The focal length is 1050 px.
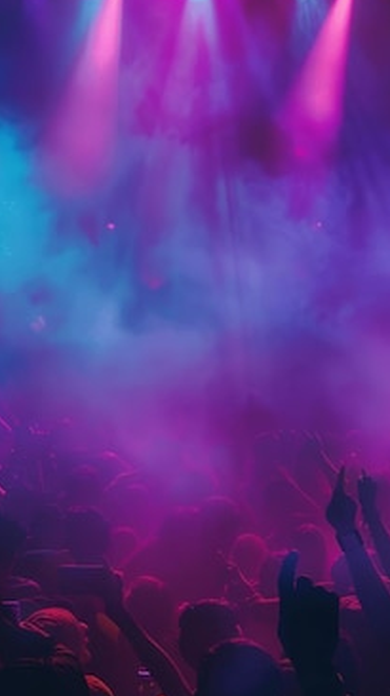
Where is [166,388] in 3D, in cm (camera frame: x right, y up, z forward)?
(-35, -50, 1293)

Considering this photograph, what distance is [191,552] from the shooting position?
440 cm

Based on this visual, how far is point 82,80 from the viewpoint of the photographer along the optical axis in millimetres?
11778

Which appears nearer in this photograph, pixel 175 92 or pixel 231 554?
pixel 231 554

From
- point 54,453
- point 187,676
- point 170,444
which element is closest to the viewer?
point 187,676

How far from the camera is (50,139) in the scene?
12.3 meters

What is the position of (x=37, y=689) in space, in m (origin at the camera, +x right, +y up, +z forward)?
(-0.32, -0.68, 2.12)

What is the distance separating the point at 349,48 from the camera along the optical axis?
11.3 m

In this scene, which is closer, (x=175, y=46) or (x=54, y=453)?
(x=54, y=453)

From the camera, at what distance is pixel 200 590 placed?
173 inches

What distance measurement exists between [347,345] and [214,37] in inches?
163

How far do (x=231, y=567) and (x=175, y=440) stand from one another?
7.47m

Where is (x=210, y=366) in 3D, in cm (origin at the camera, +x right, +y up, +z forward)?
(19, -22, 1300)

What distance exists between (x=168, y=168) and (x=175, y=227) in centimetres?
75

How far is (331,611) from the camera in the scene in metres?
2.04

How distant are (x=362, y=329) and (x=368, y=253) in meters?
0.94

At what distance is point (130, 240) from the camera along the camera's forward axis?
13217 millimetres

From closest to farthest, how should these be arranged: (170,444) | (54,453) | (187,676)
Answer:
(187,676), (54,453), (170,444)

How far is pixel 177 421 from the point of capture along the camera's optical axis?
1252 centimetres

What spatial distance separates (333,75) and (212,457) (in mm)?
4474

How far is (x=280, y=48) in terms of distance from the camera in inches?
446

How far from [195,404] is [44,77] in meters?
4.25

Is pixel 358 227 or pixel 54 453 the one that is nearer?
pixel 54 453
